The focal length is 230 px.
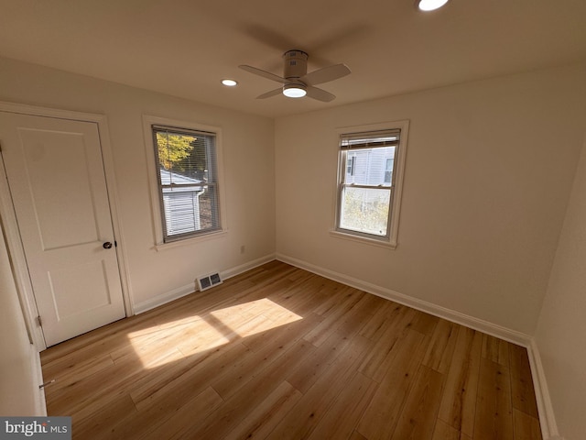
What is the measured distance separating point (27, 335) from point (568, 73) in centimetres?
489

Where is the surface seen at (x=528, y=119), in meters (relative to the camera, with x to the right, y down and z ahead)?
(2.01, -0.85, 1.98)

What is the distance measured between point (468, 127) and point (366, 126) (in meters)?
1.04

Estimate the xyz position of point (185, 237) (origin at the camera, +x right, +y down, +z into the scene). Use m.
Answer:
(-1.41, 0.23, 3.04)

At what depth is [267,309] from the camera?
2795mm

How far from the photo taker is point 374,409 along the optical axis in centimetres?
164

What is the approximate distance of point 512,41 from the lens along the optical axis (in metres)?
1.51

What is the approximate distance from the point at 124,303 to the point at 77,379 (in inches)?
32.8

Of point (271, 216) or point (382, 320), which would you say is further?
point (271, 216)

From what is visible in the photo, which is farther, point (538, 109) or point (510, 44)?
point (538, 109)

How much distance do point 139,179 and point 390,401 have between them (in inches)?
122

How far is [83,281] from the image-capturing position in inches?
90.4

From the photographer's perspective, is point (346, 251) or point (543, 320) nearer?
point (543, 320)

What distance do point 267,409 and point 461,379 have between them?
5.07 ft

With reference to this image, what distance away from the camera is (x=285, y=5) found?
4.00ft

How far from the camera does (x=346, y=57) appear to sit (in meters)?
1.75

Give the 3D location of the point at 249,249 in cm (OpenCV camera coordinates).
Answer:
(-73, 50, 391)

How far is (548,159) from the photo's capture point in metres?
1.94

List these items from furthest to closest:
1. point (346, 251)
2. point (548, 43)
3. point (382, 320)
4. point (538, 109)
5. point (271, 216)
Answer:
point (271, 216)
point (346, 251)
point (382, 320)
point (538, 109)
point (548, 43)

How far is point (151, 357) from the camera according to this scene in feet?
6.79

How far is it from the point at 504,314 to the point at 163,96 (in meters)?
4.25

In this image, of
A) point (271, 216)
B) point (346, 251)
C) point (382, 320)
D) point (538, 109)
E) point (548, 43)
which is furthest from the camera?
point (271, 216)

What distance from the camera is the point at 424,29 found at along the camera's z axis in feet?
4.60
